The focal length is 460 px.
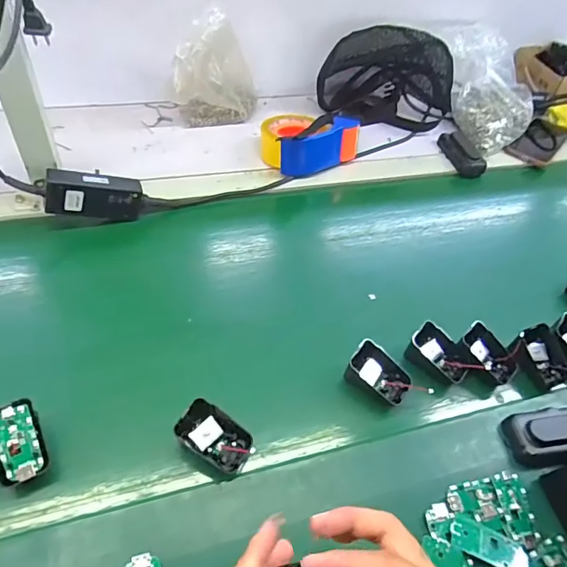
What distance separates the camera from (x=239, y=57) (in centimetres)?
78.5

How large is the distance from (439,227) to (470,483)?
0.384 meters

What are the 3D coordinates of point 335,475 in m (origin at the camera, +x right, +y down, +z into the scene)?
(0.049, 0.182, 0.438)

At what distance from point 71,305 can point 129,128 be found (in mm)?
312

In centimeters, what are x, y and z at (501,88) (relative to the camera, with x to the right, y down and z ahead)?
(40.6, -36.3, 86.3)

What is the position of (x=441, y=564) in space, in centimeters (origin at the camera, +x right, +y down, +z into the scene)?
(13.3, 23.8, 39.2)

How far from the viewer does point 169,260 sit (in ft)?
2.582

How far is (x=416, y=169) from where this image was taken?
823mm

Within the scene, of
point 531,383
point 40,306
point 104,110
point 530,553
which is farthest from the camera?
point 104,110

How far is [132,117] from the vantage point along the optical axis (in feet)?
2.681

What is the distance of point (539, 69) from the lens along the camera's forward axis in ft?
3.189

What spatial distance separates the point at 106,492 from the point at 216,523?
0.336 ft

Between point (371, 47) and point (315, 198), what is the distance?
11.07 inches

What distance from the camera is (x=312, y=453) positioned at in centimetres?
45.2

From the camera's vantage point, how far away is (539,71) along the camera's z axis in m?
0.972

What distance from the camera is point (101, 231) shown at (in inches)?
28.36

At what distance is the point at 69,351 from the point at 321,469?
0.458 metres

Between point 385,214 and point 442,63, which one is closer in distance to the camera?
point 385,214

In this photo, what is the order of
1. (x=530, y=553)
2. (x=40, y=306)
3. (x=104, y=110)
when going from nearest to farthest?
(x=530, y=553)
(x=40, y=306)
(x=104, y=110)

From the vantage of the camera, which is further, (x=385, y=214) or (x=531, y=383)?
(x=385, y=214)

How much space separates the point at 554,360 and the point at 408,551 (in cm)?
36.3

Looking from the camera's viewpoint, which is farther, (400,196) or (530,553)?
(400,196)

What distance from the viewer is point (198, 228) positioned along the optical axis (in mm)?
786
